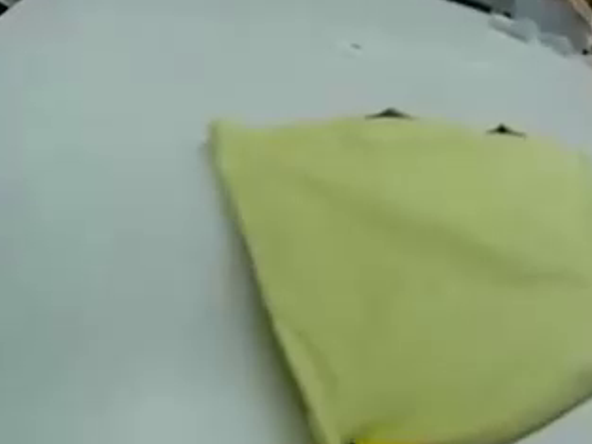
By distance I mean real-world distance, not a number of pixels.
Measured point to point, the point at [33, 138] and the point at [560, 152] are forty-two centimetres apart.
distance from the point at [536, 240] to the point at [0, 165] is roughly thirty-two centimetres
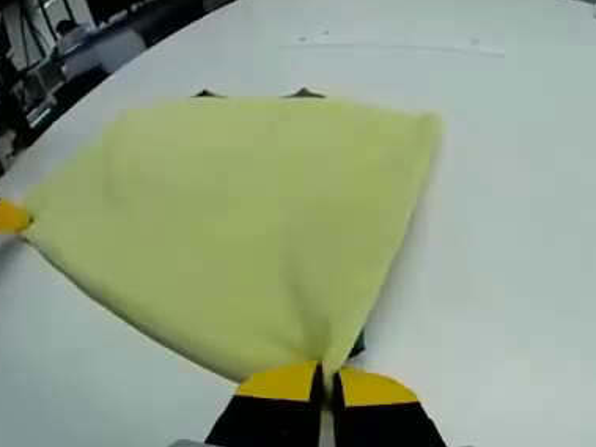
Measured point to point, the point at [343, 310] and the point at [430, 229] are seven centimetres apart.
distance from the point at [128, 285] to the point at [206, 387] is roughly eight centimetres
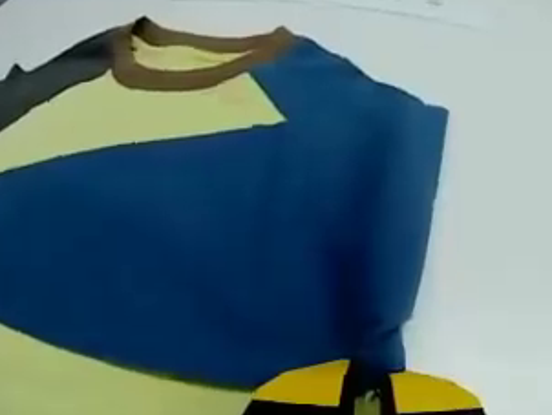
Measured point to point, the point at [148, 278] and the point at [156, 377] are four centimetres apart.
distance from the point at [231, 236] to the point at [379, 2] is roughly twenty-five centimetres
